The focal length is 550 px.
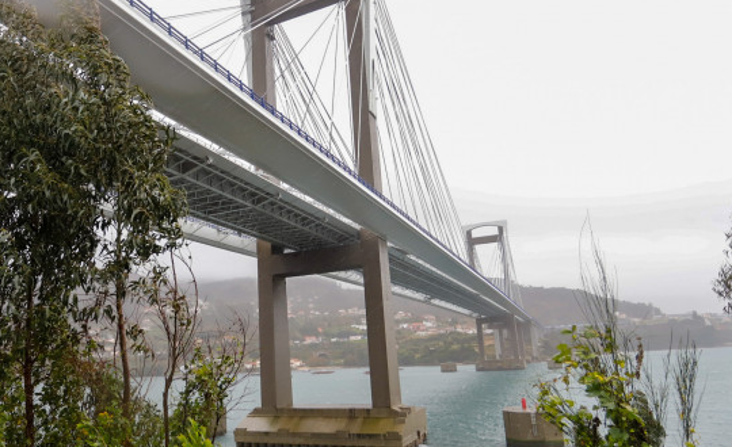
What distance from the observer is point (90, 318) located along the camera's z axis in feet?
15.7

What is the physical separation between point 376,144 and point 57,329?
18.2 m

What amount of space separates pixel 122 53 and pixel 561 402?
29.1ft

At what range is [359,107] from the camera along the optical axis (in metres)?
22.0

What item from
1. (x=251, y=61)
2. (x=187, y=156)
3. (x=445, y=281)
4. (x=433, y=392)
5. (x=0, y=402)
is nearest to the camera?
(x=0, y=402)

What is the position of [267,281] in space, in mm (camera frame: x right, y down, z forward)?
(-4372, 2520, 23817)

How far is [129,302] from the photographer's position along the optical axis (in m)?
5.07

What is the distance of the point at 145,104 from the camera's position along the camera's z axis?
5017 millimetres

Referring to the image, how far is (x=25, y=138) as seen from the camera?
421 cm

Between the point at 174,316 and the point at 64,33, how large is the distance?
301 centimetres

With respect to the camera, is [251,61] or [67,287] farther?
[251,61]

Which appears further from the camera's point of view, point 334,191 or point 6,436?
point 334,191

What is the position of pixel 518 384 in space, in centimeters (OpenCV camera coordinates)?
(1343, 1432, 5096)

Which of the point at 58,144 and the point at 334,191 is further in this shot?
the point at 334,191

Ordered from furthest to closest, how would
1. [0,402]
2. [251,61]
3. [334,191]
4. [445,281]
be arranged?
[445,281]
[251,61]
[334,191]
[0,402]

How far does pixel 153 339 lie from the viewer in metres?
6.26

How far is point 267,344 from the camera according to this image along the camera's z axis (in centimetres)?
2283

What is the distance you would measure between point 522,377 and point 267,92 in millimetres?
46932

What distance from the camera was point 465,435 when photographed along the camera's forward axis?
2375 centimetres

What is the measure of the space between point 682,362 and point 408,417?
611 inches

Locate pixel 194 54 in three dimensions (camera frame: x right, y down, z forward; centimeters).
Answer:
(-329, -324, 1011)

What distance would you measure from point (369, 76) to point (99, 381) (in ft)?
56.2

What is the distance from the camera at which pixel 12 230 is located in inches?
169
